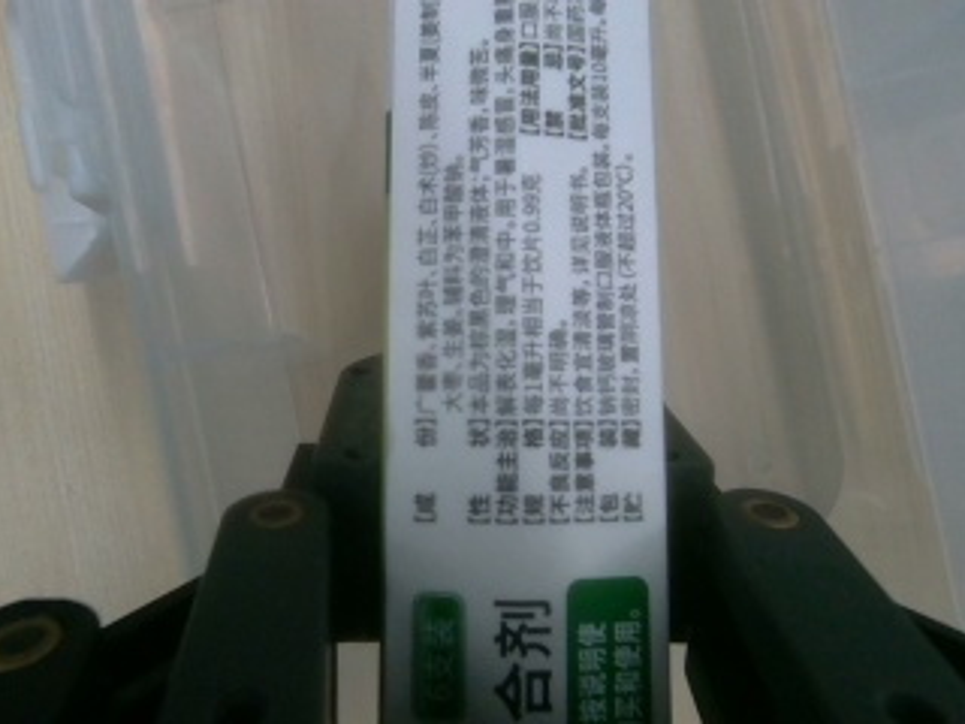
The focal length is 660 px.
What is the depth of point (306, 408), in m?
0.210
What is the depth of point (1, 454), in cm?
20.5
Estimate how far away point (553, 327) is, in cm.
7.0
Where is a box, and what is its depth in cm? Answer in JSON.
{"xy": [520, 303], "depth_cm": 7.0}
